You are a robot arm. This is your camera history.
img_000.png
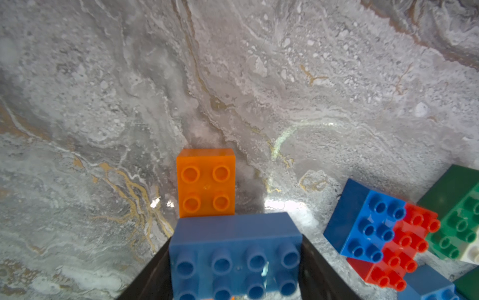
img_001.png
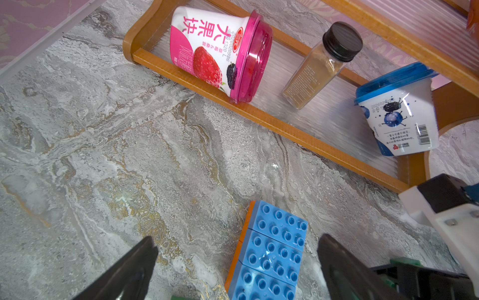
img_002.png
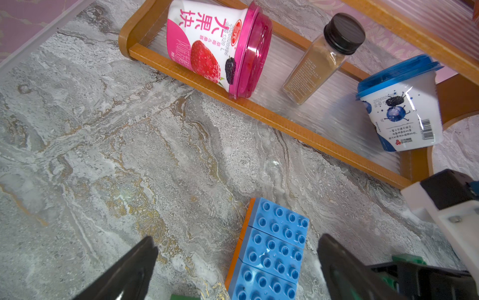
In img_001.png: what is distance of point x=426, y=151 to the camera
It's 11.0 inches away.

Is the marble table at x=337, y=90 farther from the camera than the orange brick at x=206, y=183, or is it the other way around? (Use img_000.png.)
It's the marble table.

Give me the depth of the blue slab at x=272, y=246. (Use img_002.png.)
It's roughly 7.0 inches from the lens.

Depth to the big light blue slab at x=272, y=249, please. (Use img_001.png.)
It's roughly 7.1 inches from the lens.

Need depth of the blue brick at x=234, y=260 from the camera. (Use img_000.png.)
3.2 inches, roughly.

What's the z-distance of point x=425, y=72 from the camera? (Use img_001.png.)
That's 8.7 inches.

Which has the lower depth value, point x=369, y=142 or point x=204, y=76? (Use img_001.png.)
Point x=204, y=76 is the nearer one.

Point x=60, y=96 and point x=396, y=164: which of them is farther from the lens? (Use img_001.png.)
Point x=396, y=164 is further away.

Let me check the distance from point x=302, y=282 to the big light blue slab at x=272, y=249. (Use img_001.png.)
Roughly 3.3 inches.

